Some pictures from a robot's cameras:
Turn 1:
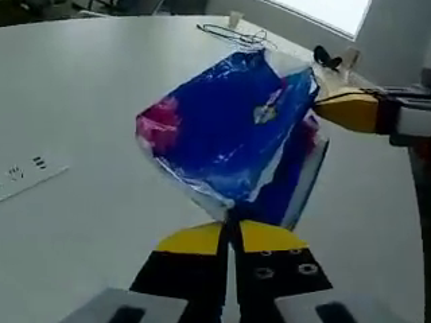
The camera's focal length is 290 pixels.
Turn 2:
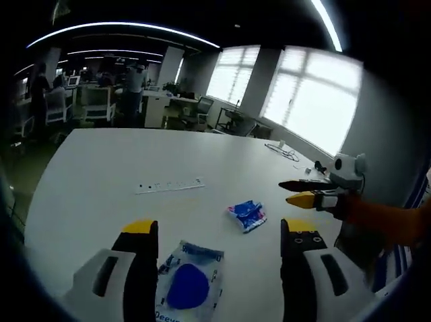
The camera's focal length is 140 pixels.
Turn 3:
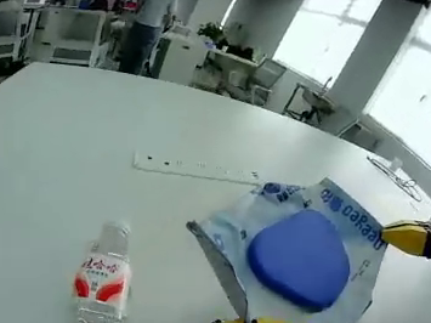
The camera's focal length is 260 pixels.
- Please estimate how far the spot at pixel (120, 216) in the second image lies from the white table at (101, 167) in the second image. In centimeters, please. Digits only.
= 26.3
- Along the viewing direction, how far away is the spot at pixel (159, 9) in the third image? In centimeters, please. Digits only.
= 222.2
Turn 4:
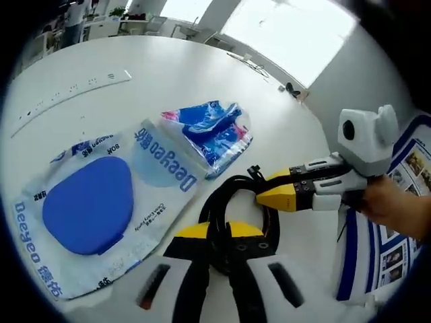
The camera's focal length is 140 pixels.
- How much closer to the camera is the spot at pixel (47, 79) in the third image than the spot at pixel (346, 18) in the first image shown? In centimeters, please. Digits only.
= 117.6
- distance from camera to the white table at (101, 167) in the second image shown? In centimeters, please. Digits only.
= 41.8
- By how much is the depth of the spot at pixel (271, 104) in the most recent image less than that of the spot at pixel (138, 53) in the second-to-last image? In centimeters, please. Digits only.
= 200.9
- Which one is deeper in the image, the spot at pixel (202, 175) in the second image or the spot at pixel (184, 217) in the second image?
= spot at pixel (202, 175) in the second image
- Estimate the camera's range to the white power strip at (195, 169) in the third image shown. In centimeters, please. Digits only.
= 48.9
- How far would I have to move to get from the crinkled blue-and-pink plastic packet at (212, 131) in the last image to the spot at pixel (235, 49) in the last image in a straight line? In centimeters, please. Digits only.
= 244.5
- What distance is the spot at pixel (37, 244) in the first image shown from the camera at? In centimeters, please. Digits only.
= 26.7
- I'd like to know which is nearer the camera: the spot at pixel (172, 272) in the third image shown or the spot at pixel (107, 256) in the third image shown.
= spot at pixel (107, 256) in the third image shown
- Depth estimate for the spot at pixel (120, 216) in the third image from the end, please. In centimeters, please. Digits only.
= 29.9
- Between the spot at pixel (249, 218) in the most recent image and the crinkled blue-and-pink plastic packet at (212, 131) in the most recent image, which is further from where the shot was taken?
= crinkled blue-and-pink plastic packet at (212, 131) in the most recent image
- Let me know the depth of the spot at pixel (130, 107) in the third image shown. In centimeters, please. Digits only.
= 63.7
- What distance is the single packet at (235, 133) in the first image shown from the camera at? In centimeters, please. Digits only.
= 14.2
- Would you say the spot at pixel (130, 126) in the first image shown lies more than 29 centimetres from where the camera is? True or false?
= True.
